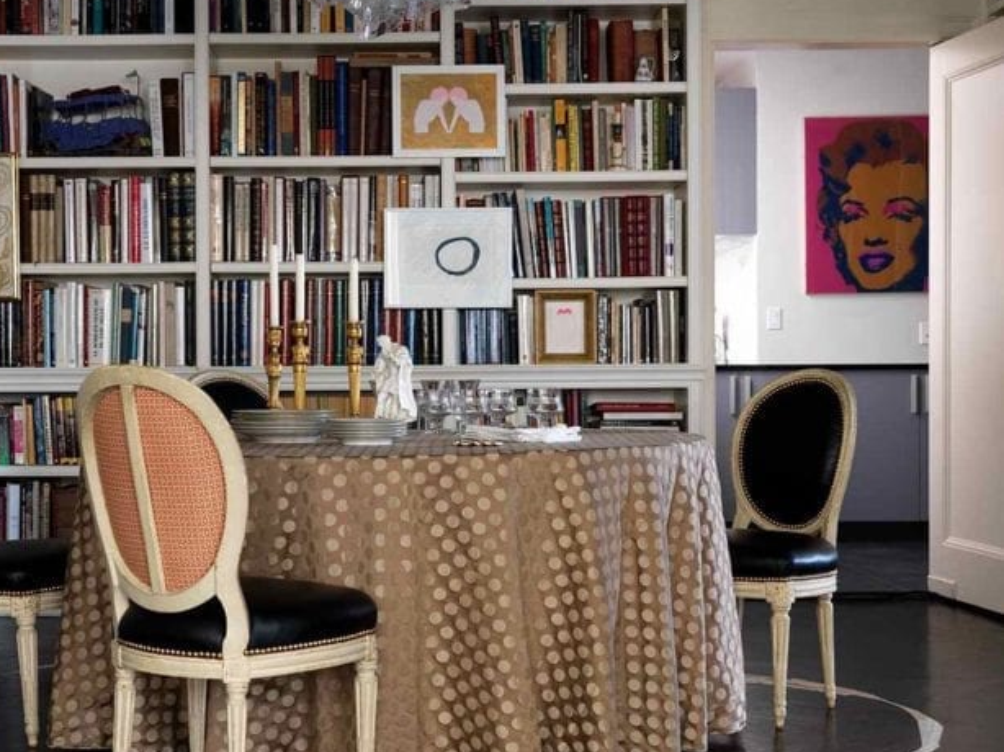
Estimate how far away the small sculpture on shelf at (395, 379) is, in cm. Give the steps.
Opposite edges: (389, 336), (390, 420)
Physical size: about 22.1 cm
Size in pixels = sqrt((390 - 389)^2 + (420 - 336)^2) = 84 px
Focal length: about 1450 px
Depth = focal length * physical size / size in pixels = 1450 * 22.1 / 84 = 381.5 cm
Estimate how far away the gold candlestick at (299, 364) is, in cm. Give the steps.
Opposite edges: (299, 319), (299, 410)
Physical size: about 23.4 cm
Size in pixels = 410 - 319 = 91 px
Depth = focal length * physical size / size in pixels = 1450 * 23.4 / 91 = 372.9 cm
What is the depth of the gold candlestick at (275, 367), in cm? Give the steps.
Opposite edges: (275, 325), (272, 409)
Physical size: about 21.5 cm
Size in pixels = sqrt((275 - 272)^2 + (409 - 325)^2) = 84 px
Depth = focal length * physical size / size in pixels = 1450 * 21.5 / 84 = 371.1 cm
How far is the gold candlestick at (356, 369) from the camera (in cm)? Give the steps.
Opposite edges: (355, 321), (355, 418)
Physical size: about 24.3 cm
Size in pixels = 418 - 321 = 97 px
Depth = focal length * physical size / size in pixels = 1450 * 24.3 / 97 = 363.2 cm
